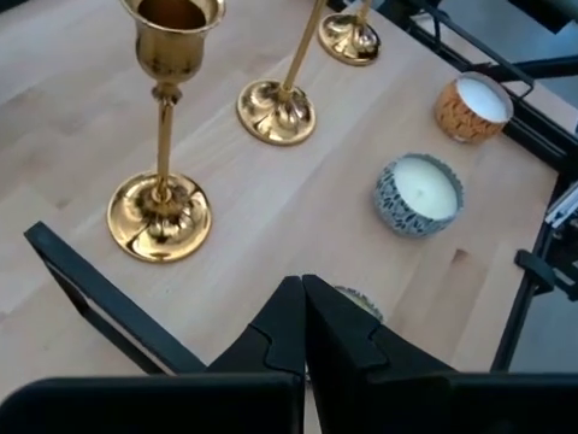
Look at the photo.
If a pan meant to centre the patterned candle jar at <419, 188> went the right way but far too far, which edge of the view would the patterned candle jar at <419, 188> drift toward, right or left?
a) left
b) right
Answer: a)
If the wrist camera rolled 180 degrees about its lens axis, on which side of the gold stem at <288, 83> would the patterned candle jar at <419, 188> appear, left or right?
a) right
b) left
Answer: b)
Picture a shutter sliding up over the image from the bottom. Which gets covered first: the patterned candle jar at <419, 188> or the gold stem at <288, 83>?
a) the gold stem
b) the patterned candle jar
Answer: b)
